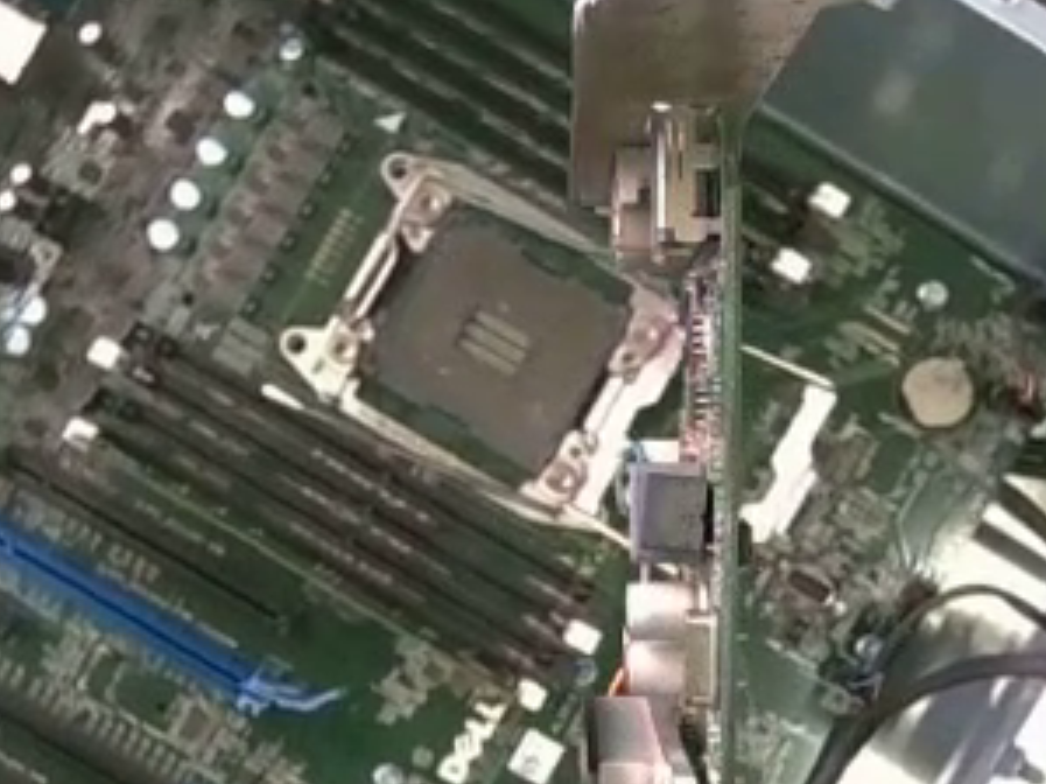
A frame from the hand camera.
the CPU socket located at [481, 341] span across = 86mm
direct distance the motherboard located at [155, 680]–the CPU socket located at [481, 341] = 131mm
